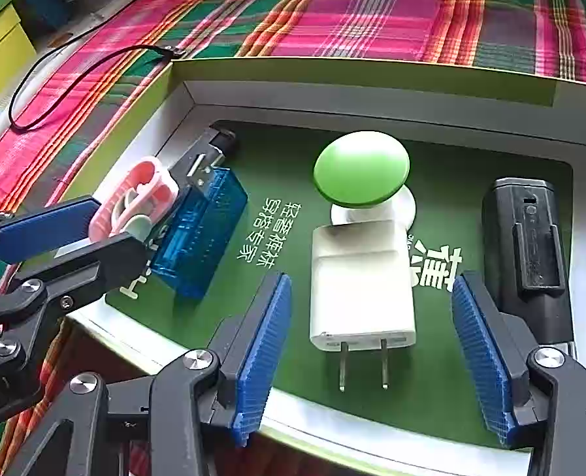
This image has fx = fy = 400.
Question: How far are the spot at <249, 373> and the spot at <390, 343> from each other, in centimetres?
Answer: 5.6 centimeters

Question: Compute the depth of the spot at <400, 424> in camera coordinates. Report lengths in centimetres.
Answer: 11.8 centimeters

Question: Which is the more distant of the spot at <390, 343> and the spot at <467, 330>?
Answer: the spot at <390, 343>

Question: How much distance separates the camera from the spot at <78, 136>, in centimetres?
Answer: 27.6 centimeters

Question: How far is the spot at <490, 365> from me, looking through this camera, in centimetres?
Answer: 7.8 centimeters

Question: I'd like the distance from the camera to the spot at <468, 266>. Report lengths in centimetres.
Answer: 13.6 centimeters

